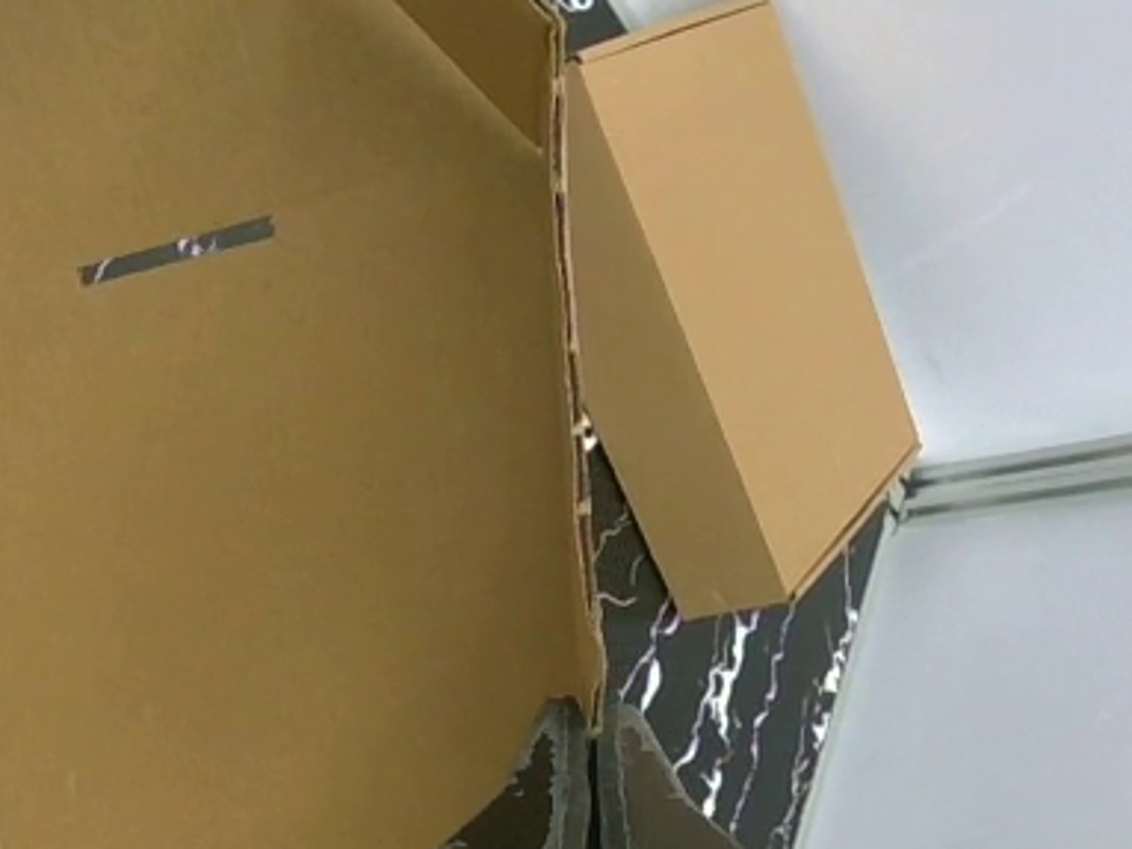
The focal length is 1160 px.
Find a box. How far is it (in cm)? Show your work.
Position in the image: (746, 400)
Opposite edges: (625, 40), (807, 585)
Size in the image = √((807 - 625)² + (585 - 40)²) = 575 px
Actual size ≈ 25.7 cm
Distance = focal length × actual size / size in the image = 1160 × 25.7 / 575 = 51.8 cm
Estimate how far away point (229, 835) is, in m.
0.247
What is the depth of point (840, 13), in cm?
59.0
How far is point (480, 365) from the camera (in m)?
0.210
